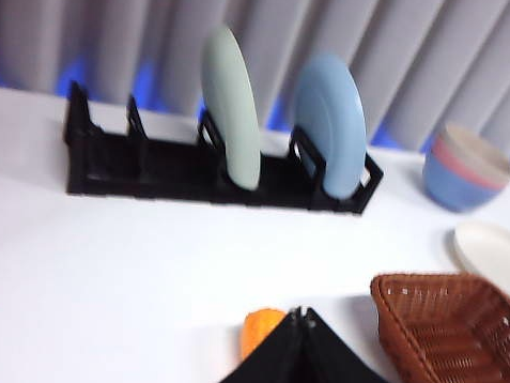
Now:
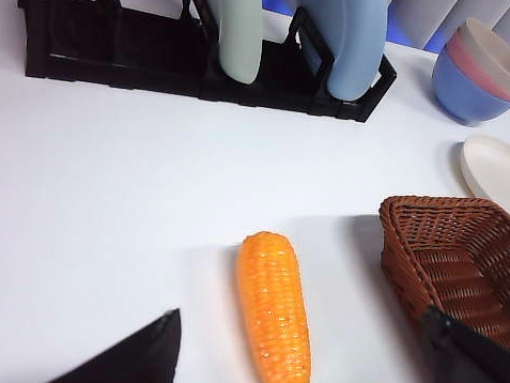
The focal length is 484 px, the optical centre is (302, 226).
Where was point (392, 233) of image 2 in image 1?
[383, 306]
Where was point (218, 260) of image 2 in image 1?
[226, 336]
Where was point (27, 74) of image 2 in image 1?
[68, 193]
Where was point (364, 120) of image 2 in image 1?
[359, 213]
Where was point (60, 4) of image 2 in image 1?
[97, 139]
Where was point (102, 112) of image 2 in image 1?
[128, 220]
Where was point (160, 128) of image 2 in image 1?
[178, 230]
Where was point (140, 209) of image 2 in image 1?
[158, 296]
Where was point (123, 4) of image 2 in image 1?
[148, 136]
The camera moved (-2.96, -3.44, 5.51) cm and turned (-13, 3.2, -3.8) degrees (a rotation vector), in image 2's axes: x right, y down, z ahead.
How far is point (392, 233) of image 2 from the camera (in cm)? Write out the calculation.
In image 1: (383, 306)
Lens distortion: small
Corrected for the turn = (383, 306) rotated by (13, -3.2, 3.8) degrees = (353, 199)
Disparity in x = 353 − 392 = -39 px
Pixels from centre = 353 − 302 = 51 px
Depth = (focal length × move right − pixels from centre × move ahead) / disparity = (484 × (-2.96) − 51 × 5.51) / (-39) = (-1432.64 − 281.01) / (-39) = -1713.65 / (-39) = 43.9 cm
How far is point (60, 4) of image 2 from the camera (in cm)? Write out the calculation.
In image 1: (97, 139)
Lens distortion: small
Corrected for the turn = (97, 139) rotated by (13, -3.2, 3.8) degrees = (58, -2)
Disparity in y = -2 − 4 = -6 px, too small to triangulate
Estimated depth ≈ 48.4 cm
